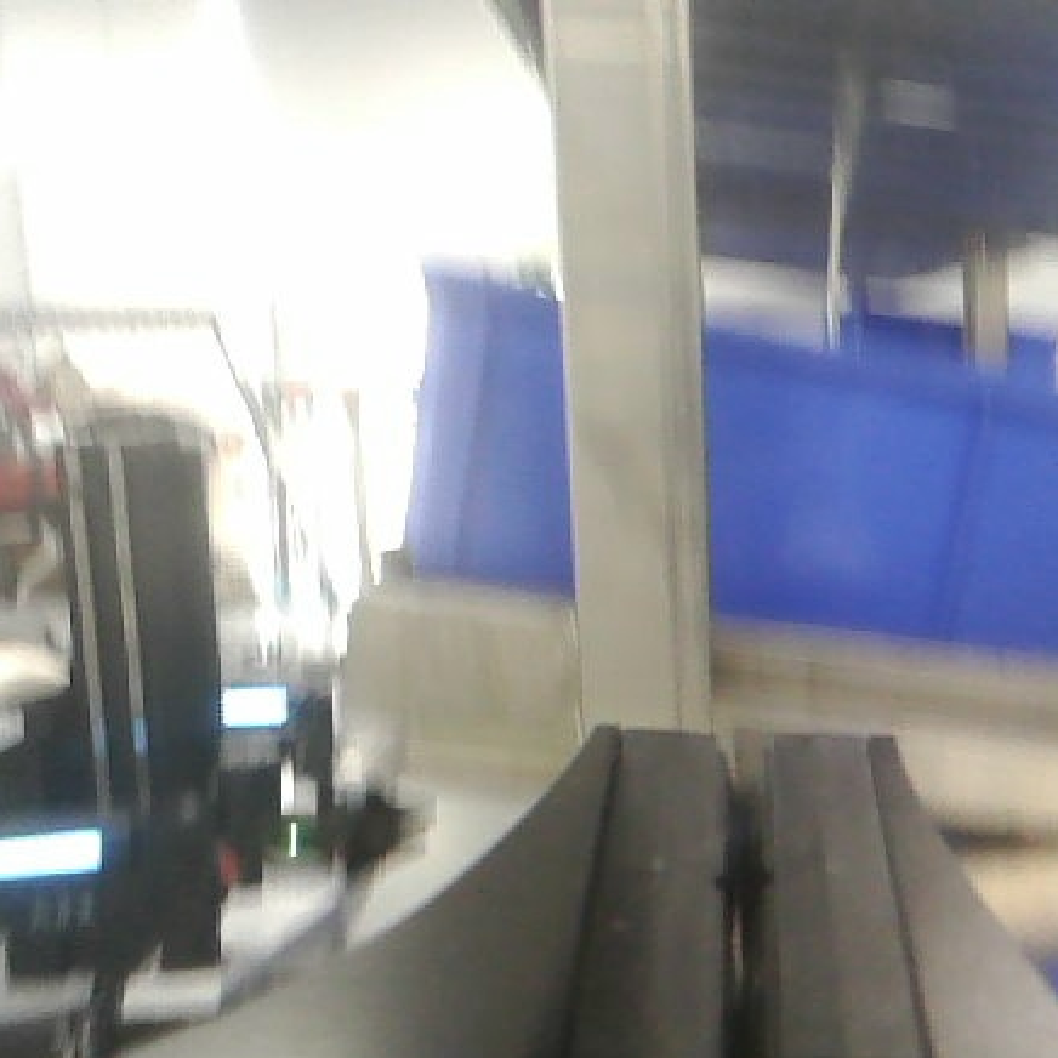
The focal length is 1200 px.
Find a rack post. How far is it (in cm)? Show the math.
Pixel: (624, 367)
Edge pixels: (567, 369), (700, 362)
Apparent span = sqrt((700 - 567)^2 + (369 - 362)^2) = 133 px
Actual span: about 6.2 cm
Depth = focal length * actual span / apparent span = 1200 * 6.2 / 133 = 55.9 cm
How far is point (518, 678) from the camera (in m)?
0.619
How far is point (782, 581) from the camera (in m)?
0.686
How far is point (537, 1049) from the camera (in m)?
0.067
